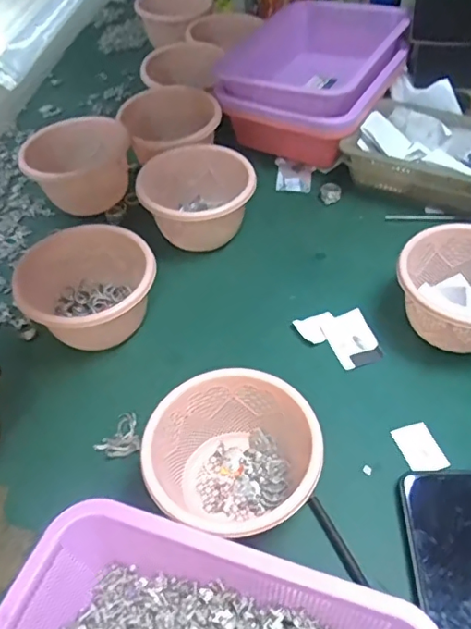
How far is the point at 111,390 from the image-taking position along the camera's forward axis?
586mm

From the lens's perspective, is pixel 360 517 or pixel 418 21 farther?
pixel 418 21

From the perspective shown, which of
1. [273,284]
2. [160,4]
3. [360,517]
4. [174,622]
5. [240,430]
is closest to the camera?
[174,622]

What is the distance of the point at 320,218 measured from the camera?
30.11 inches

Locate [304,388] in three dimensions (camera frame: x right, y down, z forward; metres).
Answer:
(0.074, 0.079, 0.576)

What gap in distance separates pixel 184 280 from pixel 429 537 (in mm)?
404

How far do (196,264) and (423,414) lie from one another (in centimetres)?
33.7

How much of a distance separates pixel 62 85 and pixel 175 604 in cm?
91.2

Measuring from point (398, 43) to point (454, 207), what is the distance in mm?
310

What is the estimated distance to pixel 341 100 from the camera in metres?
0.737

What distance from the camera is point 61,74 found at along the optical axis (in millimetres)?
1035

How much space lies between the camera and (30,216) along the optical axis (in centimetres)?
78.3

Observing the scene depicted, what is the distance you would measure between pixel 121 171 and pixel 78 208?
0.260 ft

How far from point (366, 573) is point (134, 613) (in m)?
0.194

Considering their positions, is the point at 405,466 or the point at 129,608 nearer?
the point at 129,608

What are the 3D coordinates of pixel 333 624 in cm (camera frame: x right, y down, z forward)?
(7.3, 23.1, 39.5)

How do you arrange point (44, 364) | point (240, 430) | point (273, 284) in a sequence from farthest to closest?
point (273, 284) > point (44, 364) > point (240, 430)

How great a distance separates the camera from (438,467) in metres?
0.512

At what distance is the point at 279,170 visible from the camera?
2.723 ft

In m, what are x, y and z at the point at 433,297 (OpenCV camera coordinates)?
(0.234, -0.020, 0.635)

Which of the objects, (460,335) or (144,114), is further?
(144,114)

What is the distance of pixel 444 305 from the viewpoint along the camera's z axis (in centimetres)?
62.6

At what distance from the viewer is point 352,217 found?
766mm
